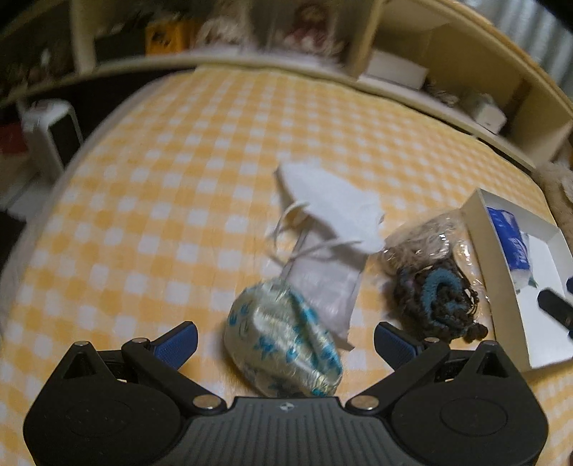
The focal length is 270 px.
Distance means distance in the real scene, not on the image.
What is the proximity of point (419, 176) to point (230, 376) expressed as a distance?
377 millimetres

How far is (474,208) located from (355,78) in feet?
1.221

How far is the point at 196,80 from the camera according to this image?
395 millimetres

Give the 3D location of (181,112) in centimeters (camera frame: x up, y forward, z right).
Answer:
(22.1, 32.9, -15.4)

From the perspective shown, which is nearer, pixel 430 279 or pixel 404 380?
pixel 404 380

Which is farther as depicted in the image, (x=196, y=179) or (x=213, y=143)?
(x=213, y=143)

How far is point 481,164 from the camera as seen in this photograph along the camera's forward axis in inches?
17.51

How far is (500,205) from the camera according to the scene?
331mm

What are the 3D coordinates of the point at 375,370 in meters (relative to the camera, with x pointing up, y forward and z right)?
(-0.095, 0.210, 0.078)

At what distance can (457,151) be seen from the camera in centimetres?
44.1

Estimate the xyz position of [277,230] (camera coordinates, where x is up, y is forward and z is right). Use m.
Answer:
(0.030, 0.261, -0.007)

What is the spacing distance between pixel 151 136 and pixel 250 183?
6.23 inches

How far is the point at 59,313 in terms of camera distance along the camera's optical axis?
166 mm

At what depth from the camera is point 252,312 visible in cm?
16.6

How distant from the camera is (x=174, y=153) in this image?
11.07 inches

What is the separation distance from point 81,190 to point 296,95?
14.90 inches

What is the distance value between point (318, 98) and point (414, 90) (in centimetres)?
34.0

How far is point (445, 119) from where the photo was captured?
503mm

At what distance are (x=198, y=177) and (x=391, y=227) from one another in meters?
0.228

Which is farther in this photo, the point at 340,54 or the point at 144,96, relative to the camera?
the point at 340,54

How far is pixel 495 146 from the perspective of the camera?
52.1 cm

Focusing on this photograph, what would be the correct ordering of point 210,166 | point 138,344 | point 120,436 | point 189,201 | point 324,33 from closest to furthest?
point 120,436, point 138,344, point 189,201, point 210,166, point 324,33

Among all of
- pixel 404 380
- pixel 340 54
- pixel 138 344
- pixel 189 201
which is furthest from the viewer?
pixel 340 54
